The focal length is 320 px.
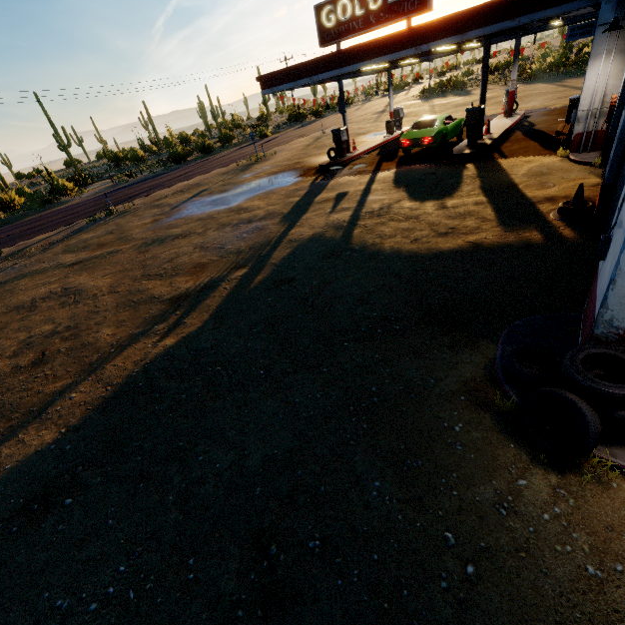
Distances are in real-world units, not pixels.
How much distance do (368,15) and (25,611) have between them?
64.9 feet

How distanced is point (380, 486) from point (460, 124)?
19573mm

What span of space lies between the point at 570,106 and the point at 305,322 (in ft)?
53.6

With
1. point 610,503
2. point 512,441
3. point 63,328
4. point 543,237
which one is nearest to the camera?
point 610,503

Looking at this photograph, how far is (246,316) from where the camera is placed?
22.6 ft

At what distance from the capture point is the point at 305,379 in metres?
5.01

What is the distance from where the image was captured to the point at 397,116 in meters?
23.2

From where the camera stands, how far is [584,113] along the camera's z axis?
402 inches

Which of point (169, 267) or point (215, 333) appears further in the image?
point (169, 267)

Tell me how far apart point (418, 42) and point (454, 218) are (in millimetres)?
7889

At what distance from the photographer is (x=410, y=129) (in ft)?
53.0

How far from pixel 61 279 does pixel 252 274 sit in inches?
302

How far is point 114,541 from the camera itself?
357 centimetres

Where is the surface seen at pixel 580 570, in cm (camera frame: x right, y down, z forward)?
(215, 207, 255)

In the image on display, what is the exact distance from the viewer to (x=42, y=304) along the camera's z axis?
9.73 m

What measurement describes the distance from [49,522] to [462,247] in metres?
8.55

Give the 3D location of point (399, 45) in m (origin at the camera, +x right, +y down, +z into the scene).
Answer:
(3.31, -10.12, 12.10)

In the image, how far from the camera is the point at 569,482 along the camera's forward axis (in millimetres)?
3054

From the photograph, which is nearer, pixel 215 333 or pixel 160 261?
pixel 215 333

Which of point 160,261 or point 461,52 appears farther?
point 461,52

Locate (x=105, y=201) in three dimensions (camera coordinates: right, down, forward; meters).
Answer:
(-14.51, -7.80, 22.44)

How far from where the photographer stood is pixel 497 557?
2.75m

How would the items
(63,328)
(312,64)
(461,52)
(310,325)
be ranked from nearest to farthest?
(310,325)
(63,328)
(312,64)
(461,52)
